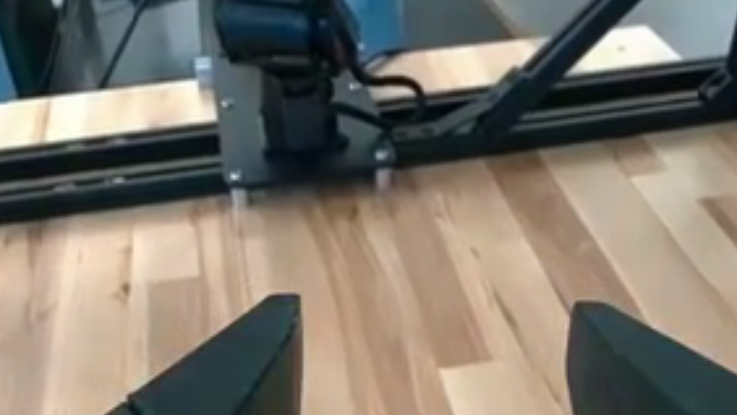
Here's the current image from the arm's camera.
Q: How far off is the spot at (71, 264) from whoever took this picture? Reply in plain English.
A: I'd say 57.3 centimeters.
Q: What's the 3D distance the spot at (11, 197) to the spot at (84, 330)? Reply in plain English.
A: Approximately 14.5 centimeters.
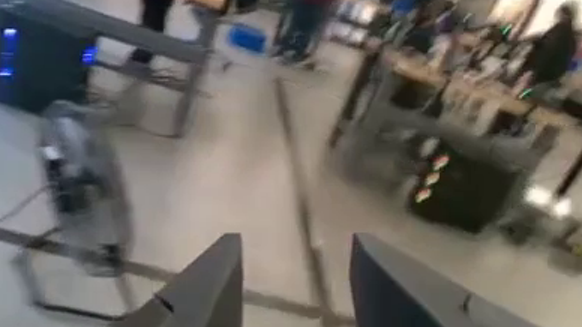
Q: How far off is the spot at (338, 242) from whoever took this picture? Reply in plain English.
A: I'd say 243.1 centimeters.
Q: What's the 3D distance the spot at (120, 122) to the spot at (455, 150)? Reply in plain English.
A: Approximately 197.6 centimeters.
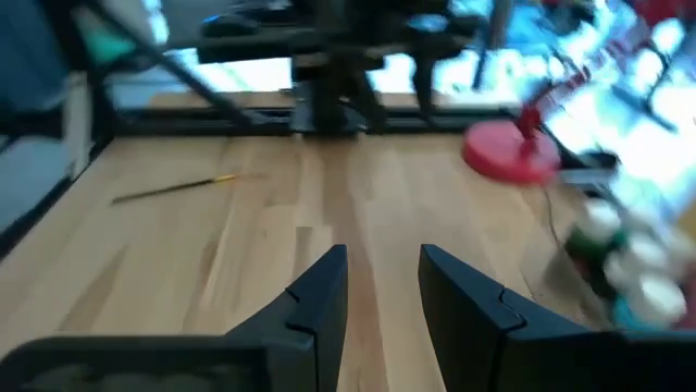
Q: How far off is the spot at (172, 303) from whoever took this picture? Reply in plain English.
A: I'd say 34.7 centimeters.
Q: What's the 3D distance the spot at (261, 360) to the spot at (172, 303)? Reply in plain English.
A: Approximately 36.8 centimeters.
